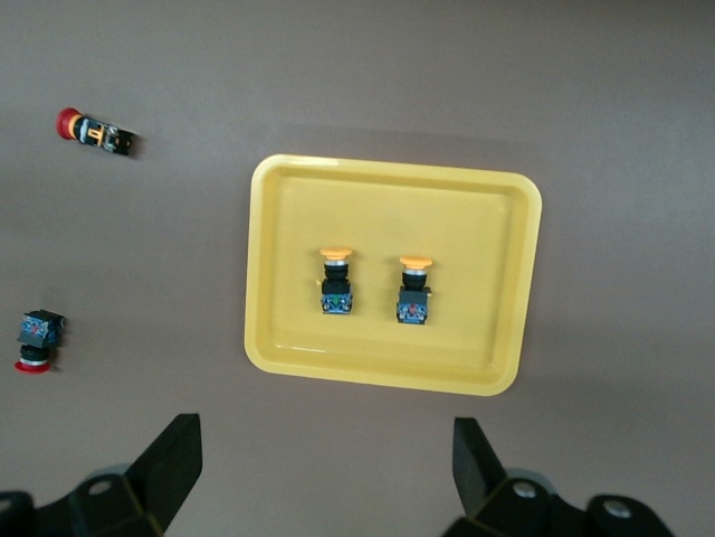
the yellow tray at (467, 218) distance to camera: 20.3 in
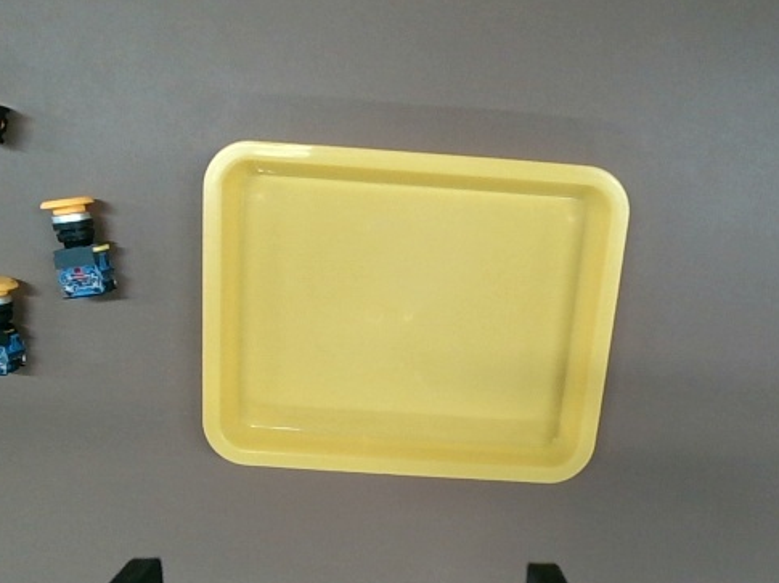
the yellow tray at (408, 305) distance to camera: 20.8 in
